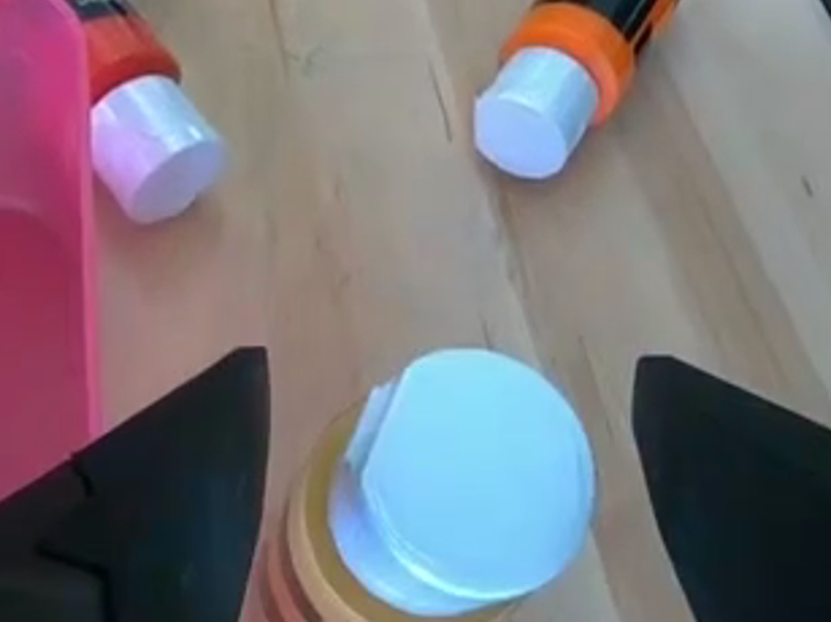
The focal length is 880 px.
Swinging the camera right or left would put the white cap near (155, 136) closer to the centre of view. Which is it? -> Left.
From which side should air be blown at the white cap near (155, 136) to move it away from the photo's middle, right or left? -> Right.
